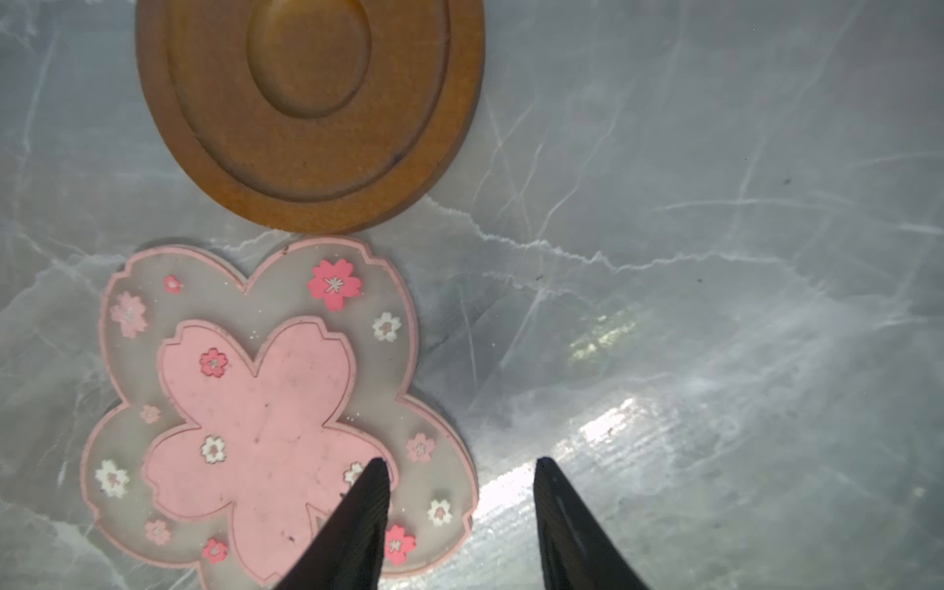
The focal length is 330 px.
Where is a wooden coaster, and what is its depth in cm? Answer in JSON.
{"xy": [306, 107], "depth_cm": 10.5}
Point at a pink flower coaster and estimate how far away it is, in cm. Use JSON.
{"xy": [271, 408], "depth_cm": 12.4}
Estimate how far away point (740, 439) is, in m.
0.110
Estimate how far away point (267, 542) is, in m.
0.130
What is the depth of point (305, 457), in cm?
12.5
